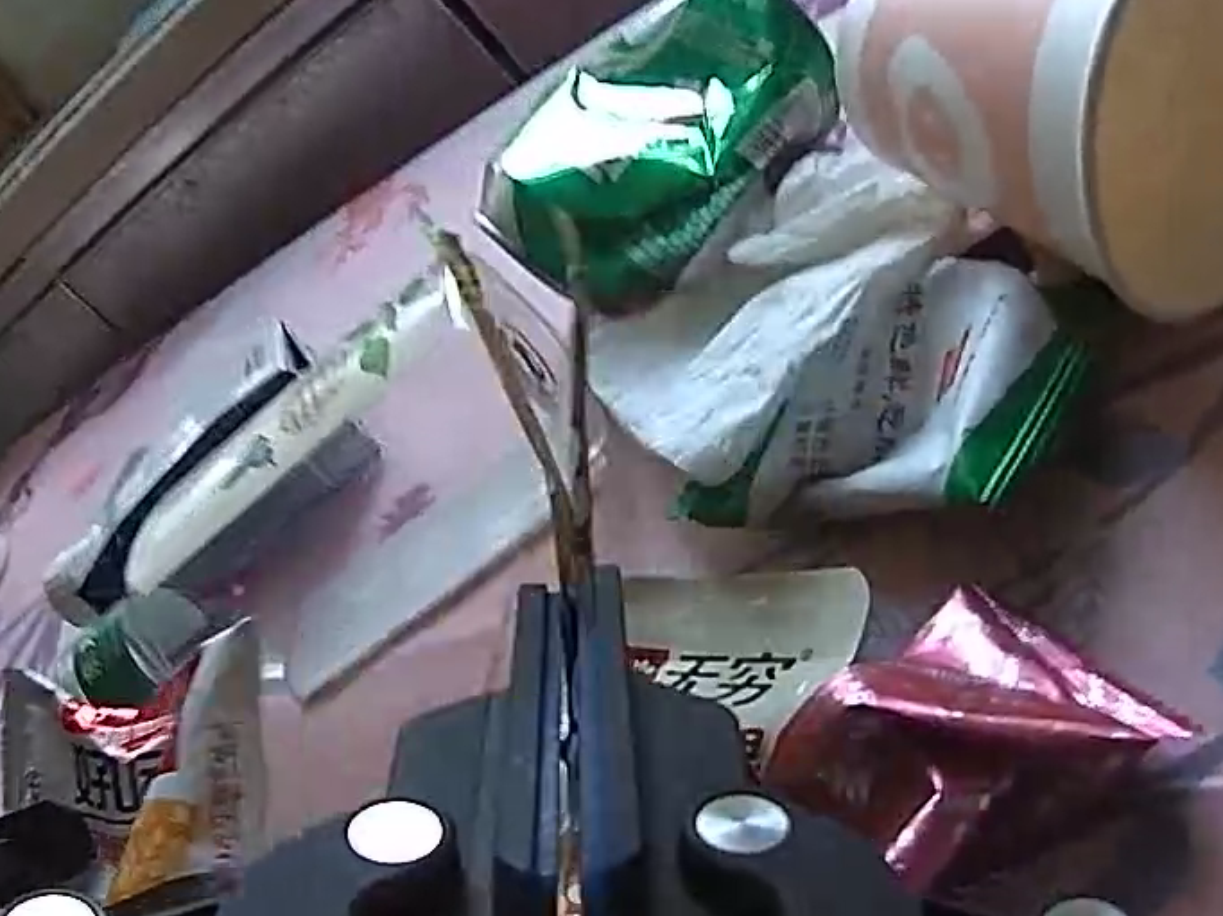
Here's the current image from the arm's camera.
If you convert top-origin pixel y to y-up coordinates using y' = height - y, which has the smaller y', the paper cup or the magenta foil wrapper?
The magenta foil wrapper
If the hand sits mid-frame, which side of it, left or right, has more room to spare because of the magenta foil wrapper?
Left
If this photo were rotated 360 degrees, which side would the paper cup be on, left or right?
Right
